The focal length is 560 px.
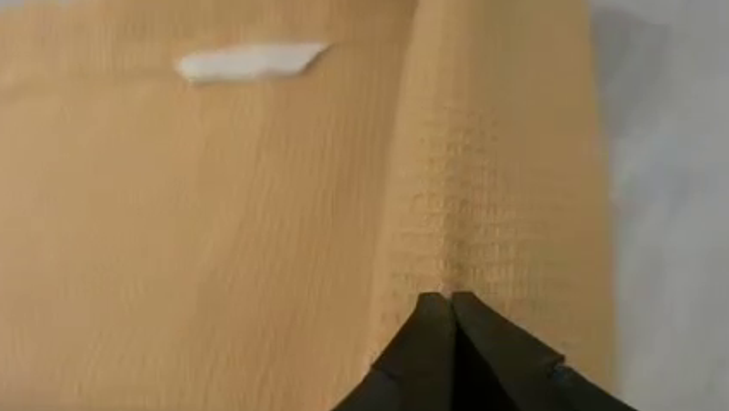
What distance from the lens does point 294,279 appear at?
6.80 inches

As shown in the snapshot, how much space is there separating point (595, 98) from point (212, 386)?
14.6 centimetres

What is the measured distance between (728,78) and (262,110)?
15.4 centimetres

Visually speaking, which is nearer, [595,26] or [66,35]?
[595,26]

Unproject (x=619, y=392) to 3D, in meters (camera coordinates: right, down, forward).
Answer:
(0.063, 0.046, 0.132)

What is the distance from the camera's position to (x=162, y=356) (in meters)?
0.171

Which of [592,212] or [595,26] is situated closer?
[592,212]

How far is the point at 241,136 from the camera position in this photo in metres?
0.205

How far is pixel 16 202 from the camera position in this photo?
8.63 inches

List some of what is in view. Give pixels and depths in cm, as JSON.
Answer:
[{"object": "small white tag", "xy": [248, 61], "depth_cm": 21.7}]

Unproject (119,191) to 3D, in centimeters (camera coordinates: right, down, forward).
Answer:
(-8.9, -0.5, 20.8)

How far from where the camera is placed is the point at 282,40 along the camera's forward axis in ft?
0.714

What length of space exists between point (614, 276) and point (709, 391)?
35mm

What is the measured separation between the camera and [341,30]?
0.213 meters

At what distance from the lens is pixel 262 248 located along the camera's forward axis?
0.181 meters

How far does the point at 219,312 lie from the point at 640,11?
6.70 inches

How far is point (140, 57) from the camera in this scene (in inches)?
9.21

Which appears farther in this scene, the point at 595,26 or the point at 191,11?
the point at 191,11
